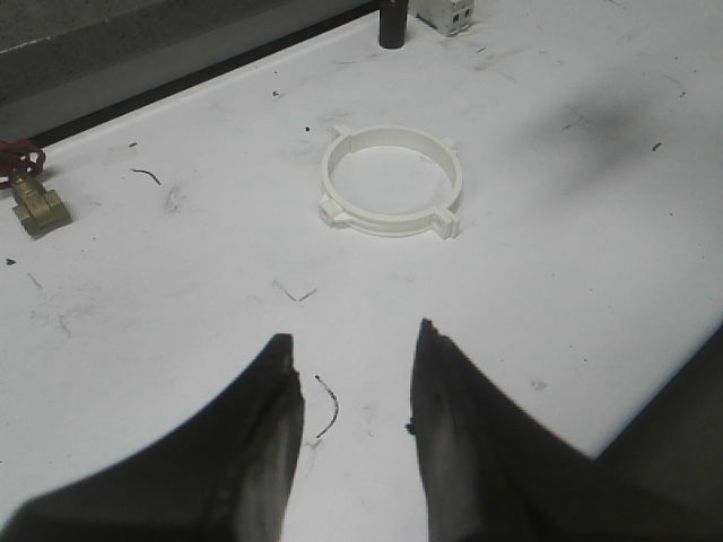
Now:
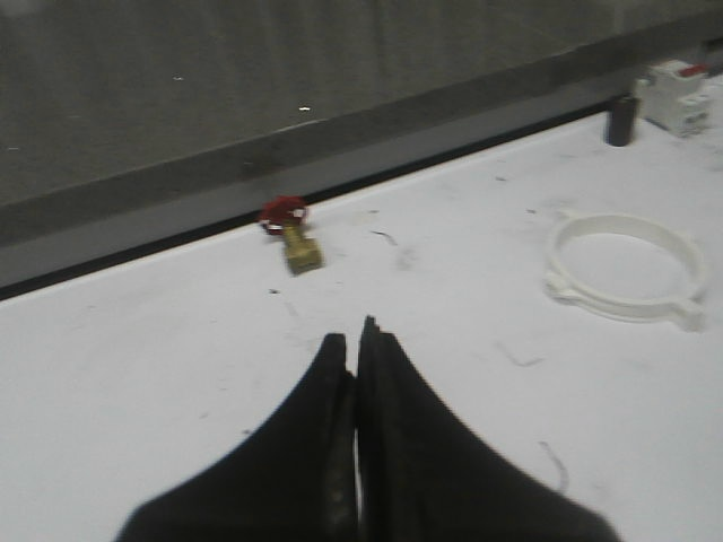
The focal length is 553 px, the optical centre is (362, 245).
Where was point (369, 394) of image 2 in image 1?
on the gripper
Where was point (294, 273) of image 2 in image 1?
[34, 236]
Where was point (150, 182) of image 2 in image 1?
out of view
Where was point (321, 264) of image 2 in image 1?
[69, 220]
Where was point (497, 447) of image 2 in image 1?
hidden
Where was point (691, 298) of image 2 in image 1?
[448, 207]
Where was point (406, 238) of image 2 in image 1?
[172, 174]
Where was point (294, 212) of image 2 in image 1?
[29, 157]
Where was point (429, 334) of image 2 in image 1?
[202, 282]
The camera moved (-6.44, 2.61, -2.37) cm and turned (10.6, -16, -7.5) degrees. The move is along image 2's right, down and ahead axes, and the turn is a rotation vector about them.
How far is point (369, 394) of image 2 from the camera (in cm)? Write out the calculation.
Match in image 1: it moves with the camera, so can't triangulate
Estimated depth ≈ 10.3 cm
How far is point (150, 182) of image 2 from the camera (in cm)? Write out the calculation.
Match in image 1: out of view, so can't triangulate
Estimated depth ≈ 52.4 cm
